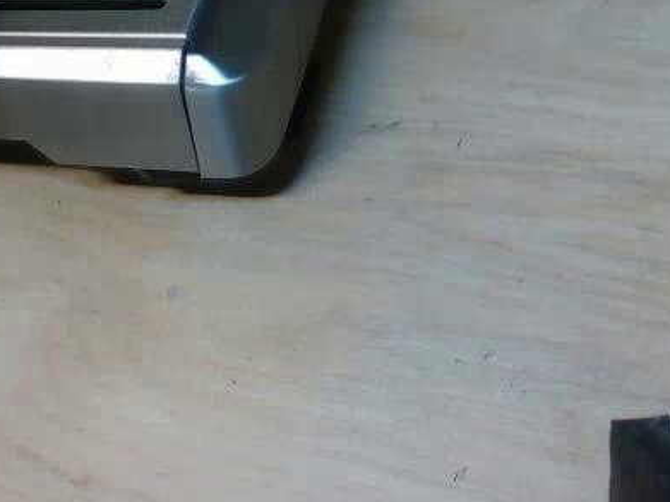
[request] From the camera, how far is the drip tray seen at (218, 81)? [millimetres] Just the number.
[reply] 326
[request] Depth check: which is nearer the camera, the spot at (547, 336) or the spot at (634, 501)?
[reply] spot at (634, 501)
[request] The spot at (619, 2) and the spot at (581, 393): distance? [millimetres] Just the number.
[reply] 152
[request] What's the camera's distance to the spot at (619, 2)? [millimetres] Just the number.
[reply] 380
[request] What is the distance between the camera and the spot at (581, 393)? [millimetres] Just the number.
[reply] 301
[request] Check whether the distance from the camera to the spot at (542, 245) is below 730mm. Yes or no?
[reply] yes
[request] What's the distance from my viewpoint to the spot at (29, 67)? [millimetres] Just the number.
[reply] 345
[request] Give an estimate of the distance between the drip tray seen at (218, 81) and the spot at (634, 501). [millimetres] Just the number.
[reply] 246
